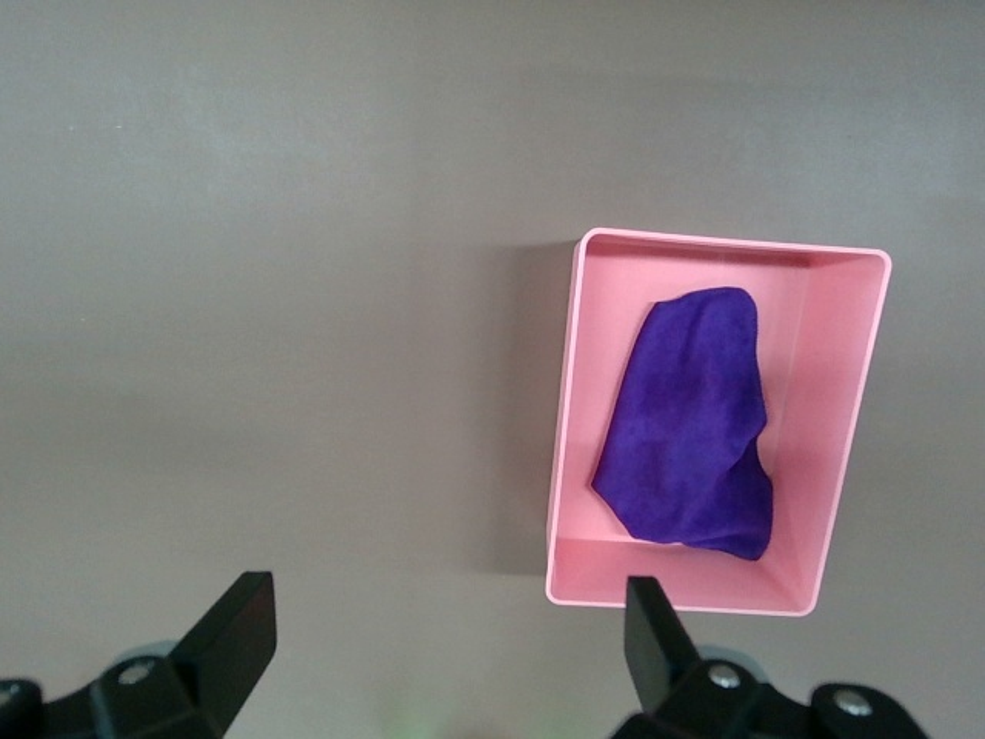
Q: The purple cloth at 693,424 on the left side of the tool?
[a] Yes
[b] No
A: b
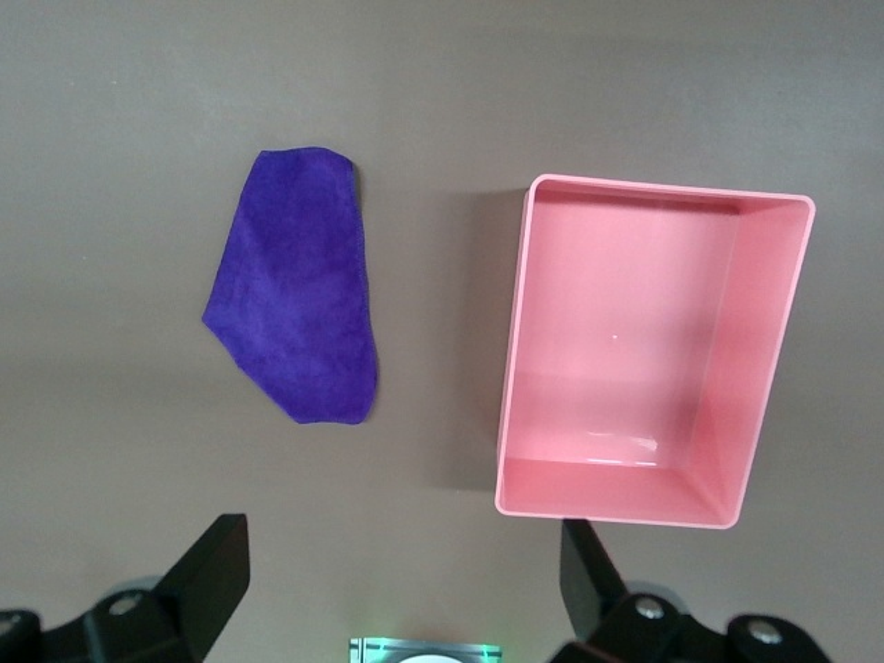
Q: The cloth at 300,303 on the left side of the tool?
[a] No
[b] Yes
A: b
